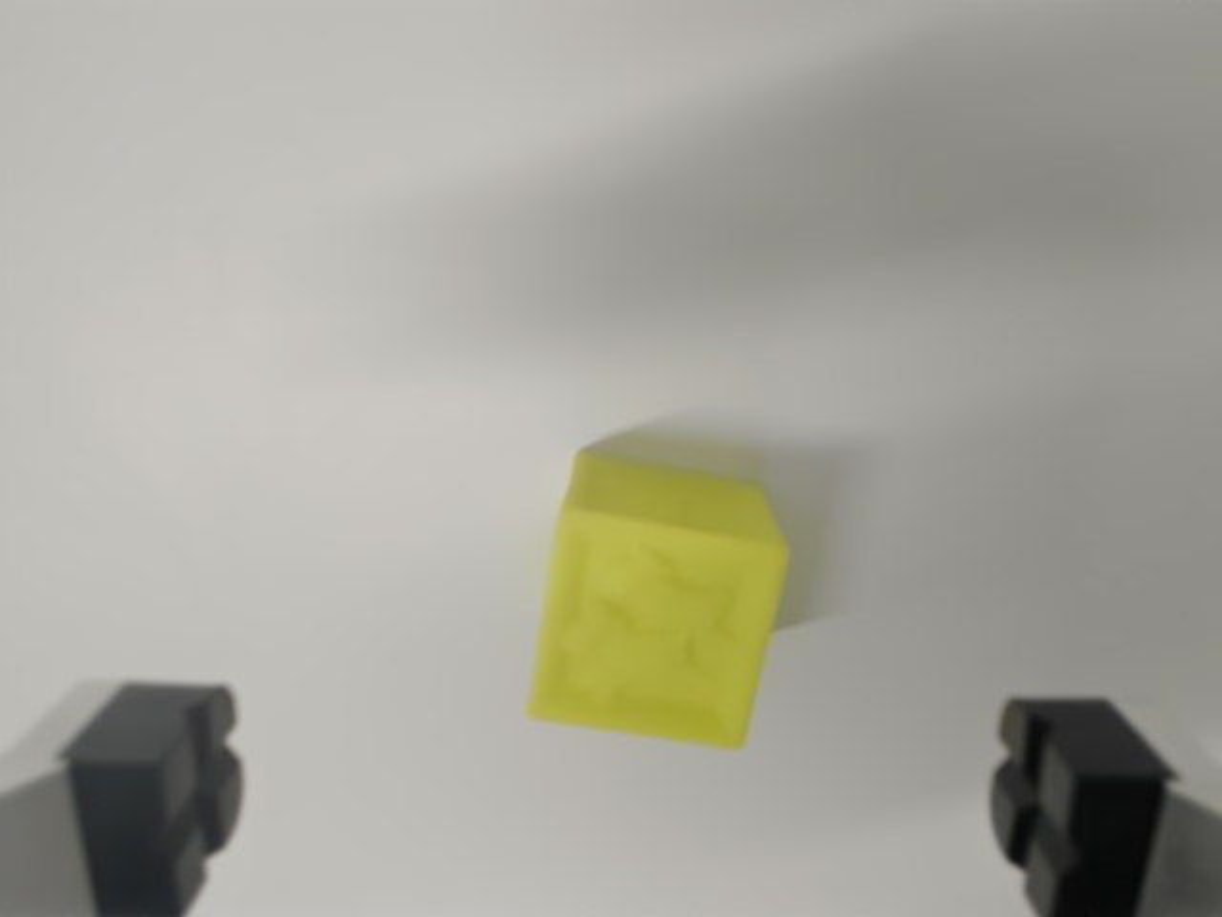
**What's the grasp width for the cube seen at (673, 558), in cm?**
about 5.3 cm

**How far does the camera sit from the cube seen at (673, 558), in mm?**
about 225 mm

